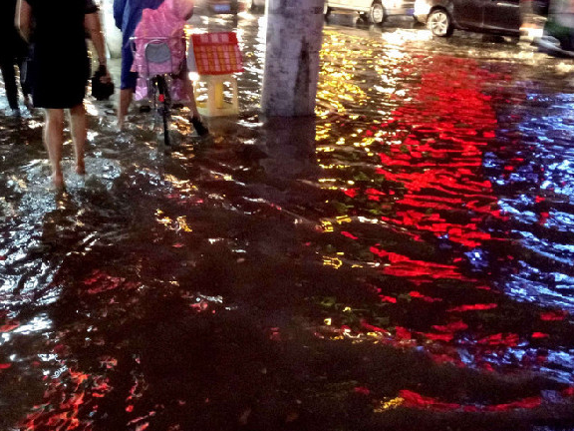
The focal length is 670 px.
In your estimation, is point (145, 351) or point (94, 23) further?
point (94, 23)

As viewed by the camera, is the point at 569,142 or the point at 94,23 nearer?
the point at 94,23

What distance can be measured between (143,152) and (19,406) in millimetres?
4048

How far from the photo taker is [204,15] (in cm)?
2210

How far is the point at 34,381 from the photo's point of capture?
10.1 feet

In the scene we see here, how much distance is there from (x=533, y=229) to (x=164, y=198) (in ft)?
9.41

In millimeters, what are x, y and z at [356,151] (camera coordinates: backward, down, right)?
(-6994, -669, 717)

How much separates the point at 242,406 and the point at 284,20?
19.8 feet

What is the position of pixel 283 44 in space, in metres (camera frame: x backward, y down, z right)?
(-8.16, -2.09, -0.04)

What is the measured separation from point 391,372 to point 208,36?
221 inches

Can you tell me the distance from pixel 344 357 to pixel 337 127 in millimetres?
4959

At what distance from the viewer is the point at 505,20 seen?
16.2m

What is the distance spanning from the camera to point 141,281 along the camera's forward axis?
406cm

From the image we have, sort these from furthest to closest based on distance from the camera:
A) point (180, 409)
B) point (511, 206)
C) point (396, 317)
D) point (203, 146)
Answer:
1. point (203, 146)
2. point (511, 206)
3. point (396, 317)
4. point (180, 409)

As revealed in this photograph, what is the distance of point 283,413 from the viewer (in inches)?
116

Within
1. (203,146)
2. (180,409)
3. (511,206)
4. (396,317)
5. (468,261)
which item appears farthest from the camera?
(203,146)

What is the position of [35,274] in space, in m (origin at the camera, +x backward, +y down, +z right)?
(-4.10, 0.37, -1.55)

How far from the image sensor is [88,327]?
3544mm

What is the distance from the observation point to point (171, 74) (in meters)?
6.95

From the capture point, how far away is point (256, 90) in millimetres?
10194

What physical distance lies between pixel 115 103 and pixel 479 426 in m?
7.28

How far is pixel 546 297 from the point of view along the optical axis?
13.3 ft
